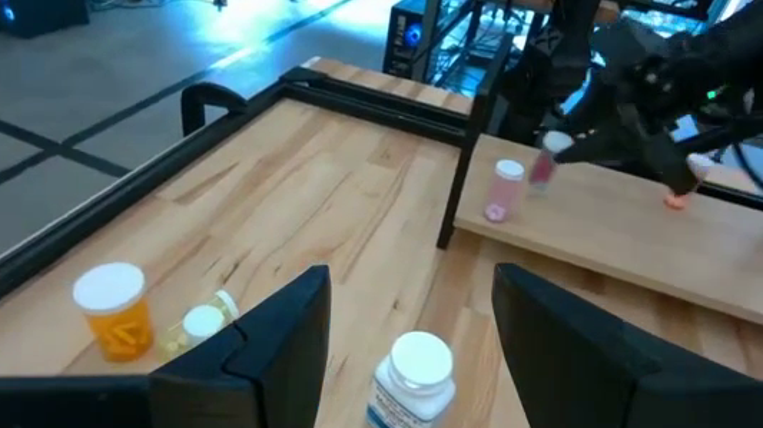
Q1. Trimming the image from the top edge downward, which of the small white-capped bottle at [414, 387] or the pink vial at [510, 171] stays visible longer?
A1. The small white-capped bottle

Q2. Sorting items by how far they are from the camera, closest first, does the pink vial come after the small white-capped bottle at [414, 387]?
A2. Yes

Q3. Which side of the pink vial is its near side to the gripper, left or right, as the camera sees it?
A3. Left

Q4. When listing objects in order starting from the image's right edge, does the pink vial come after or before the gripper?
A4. Before

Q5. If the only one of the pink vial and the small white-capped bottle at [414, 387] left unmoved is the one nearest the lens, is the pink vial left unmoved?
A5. No

